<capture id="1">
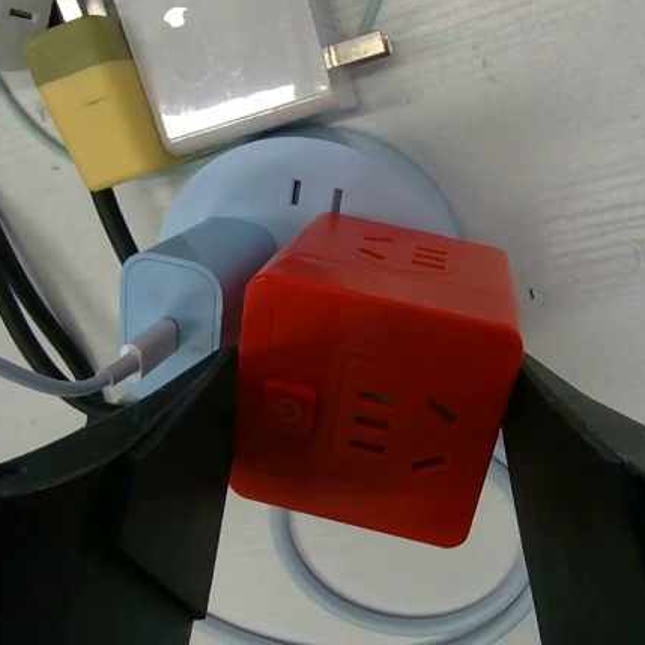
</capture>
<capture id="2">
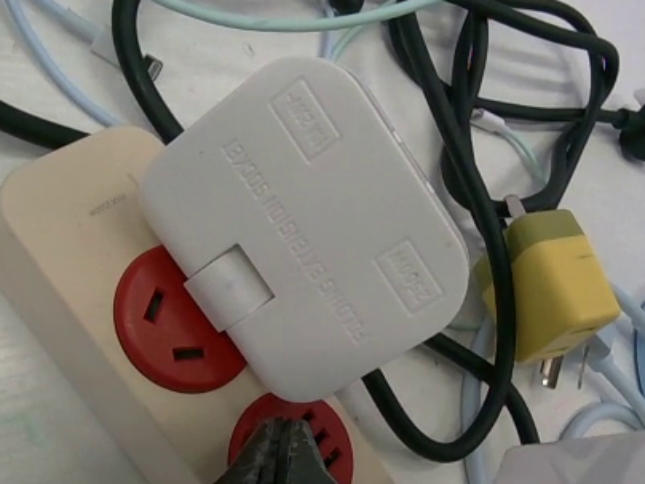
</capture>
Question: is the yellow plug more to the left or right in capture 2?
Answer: Right.

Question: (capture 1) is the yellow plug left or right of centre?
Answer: Left.

